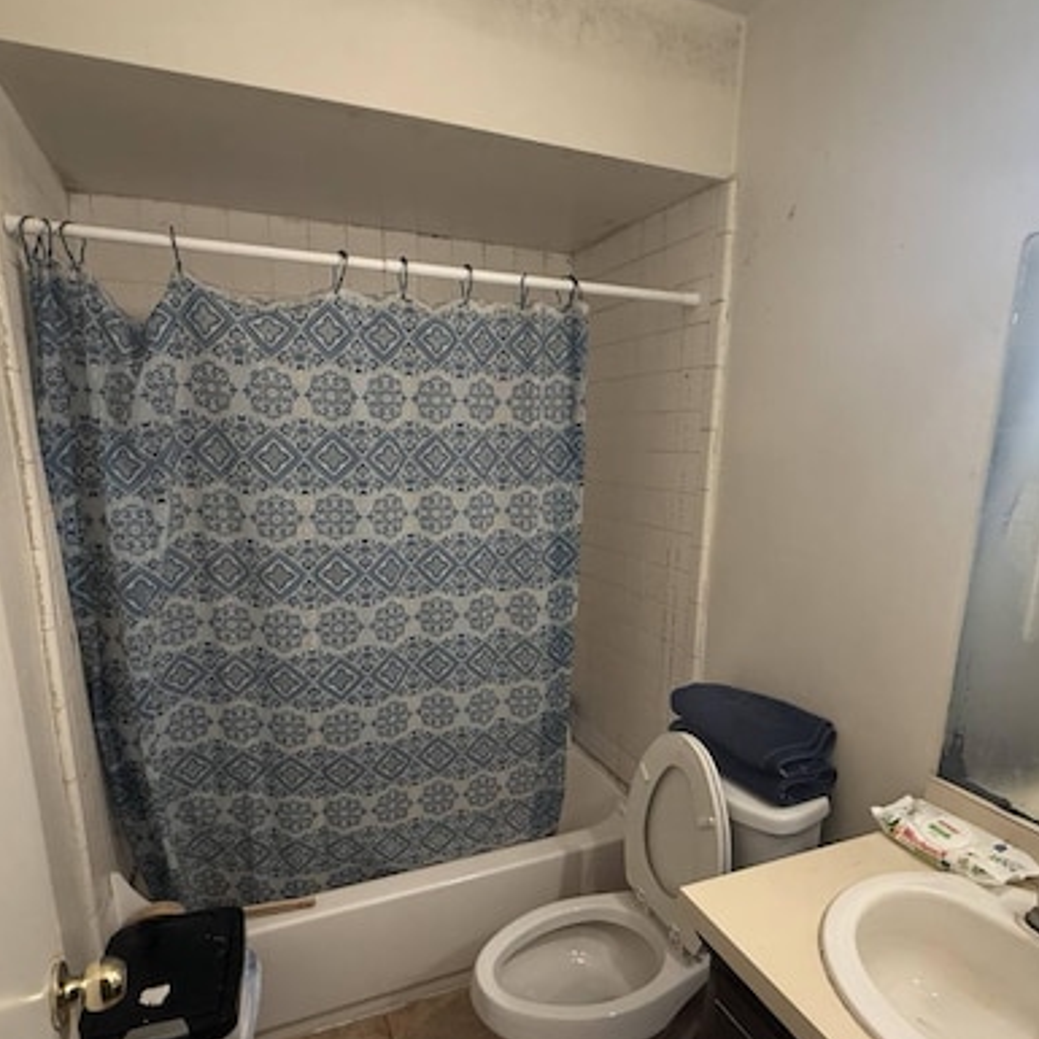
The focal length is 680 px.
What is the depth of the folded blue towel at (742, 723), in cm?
139.6
